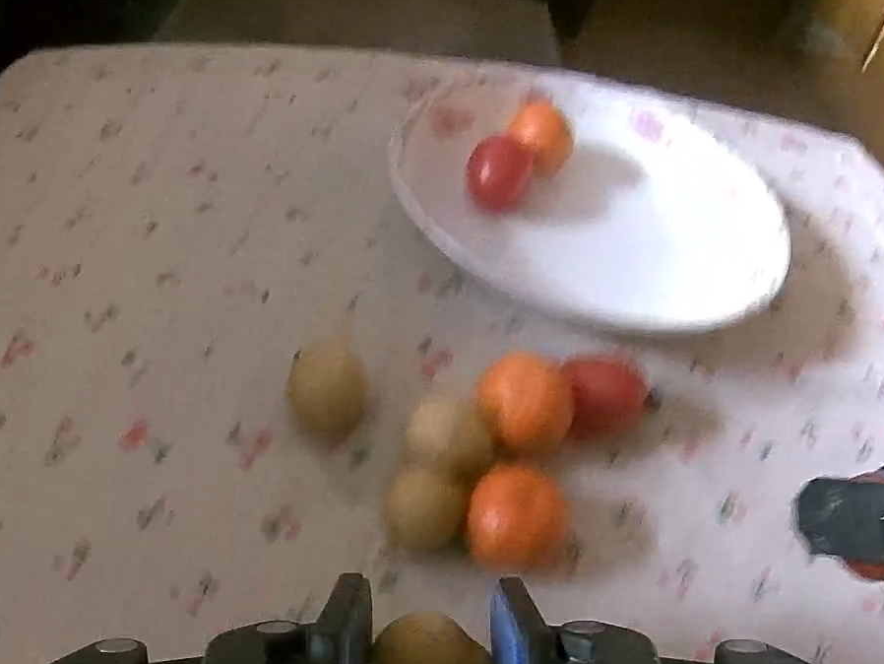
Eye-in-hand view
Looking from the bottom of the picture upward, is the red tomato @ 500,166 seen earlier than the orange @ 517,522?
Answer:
no
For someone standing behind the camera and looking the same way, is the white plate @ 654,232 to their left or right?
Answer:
right
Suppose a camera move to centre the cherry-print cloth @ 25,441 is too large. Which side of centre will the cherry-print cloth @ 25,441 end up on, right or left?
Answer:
right
